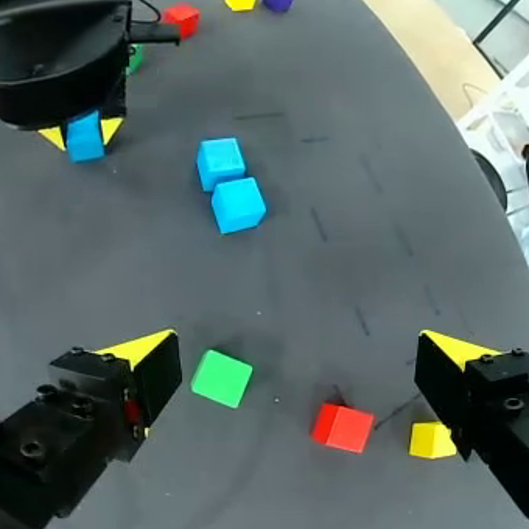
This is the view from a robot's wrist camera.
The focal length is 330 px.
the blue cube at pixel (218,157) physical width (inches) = 1.4
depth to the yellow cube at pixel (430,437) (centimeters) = 21.6
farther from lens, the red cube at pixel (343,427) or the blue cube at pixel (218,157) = blue cube
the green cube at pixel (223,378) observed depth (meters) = 0.179
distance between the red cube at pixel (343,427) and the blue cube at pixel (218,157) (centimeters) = 21.5
